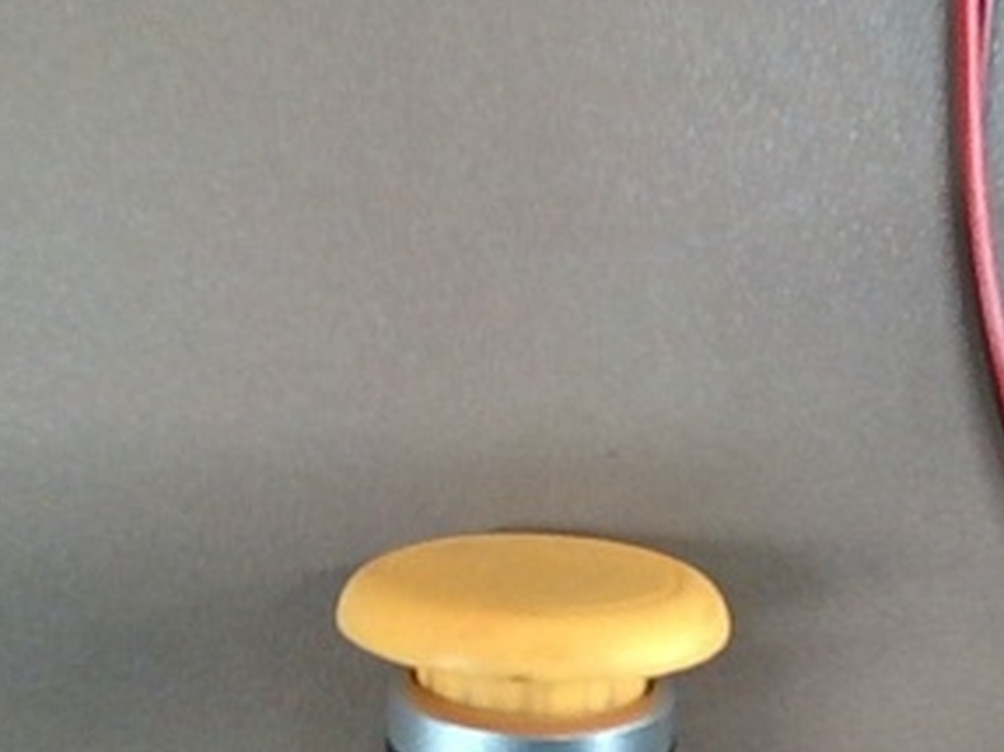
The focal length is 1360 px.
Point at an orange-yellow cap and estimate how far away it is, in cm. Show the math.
Position in the image: (515, 624)
Edge pixels: (337, 614), (724, 640)
Apparent size = sqrt((724 - 337)^2 + (640 - 614)^2) = 388 px
Real size: about 3.8 cm
Depth = focal length * real size / apparent size = 1360 * 3.8 / 388 = 13.3 cm
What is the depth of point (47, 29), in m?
0.148
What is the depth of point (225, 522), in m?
0.155
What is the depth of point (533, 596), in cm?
13.2
